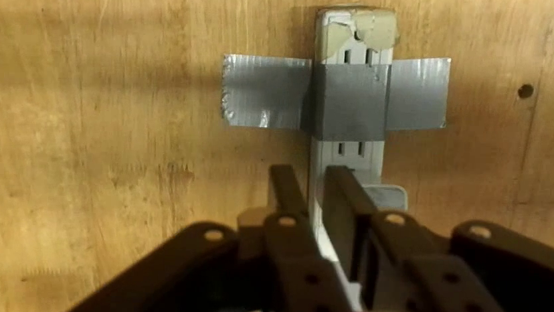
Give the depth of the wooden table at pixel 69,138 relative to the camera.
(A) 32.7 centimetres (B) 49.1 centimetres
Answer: A
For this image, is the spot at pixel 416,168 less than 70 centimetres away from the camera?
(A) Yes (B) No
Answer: A
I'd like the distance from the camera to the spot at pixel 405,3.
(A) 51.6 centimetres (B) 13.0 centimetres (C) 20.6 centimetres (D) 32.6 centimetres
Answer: D
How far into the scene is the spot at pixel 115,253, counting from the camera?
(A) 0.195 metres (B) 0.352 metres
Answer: B
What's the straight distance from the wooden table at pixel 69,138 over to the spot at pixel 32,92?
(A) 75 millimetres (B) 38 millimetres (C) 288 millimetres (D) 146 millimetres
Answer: B
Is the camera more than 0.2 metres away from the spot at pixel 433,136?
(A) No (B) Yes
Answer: B
